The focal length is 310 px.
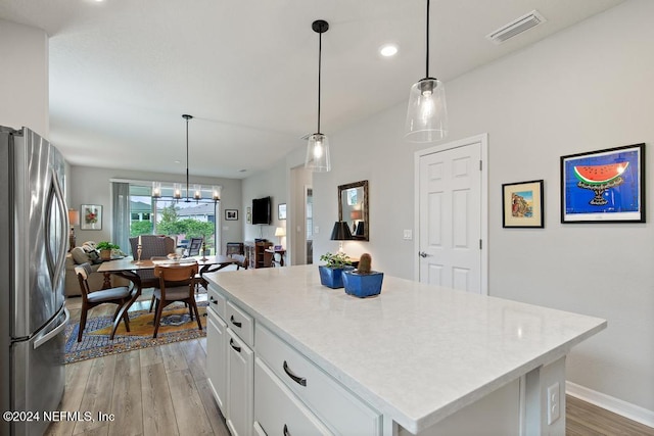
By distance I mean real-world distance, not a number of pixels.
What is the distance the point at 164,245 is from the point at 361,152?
12.1 ft

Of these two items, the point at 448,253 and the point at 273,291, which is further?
the point at 448,253

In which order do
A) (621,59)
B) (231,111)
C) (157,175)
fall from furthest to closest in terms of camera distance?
(157,175)
(231,111)
(621,59)

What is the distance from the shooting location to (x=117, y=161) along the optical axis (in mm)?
7020

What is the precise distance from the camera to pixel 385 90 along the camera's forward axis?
3.32 metres

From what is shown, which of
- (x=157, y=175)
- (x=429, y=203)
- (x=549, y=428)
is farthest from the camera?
(x=157, y=175)

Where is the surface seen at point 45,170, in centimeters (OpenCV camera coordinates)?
(-164, -28, 181)

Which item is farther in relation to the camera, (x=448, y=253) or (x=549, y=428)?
(x=448, y=253)

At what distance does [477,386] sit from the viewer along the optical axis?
72cm

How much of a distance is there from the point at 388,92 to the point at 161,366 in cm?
346

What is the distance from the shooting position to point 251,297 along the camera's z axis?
5.15 feet

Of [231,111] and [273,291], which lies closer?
[273,291]

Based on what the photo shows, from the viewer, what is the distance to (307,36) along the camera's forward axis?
2.38 m

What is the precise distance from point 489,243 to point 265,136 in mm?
3736

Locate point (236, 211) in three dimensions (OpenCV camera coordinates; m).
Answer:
(-2.83, -0.19, 9.74)

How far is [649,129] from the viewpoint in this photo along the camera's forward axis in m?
1.91

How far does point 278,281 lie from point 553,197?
2.12 metres

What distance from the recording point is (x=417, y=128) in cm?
154

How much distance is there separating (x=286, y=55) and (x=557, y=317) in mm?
2603

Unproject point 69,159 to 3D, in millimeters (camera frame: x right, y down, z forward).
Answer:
(-5642, -1279, 6824)

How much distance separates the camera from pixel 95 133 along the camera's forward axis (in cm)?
483

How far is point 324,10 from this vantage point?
2.10 m

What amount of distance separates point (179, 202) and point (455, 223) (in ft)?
26.4
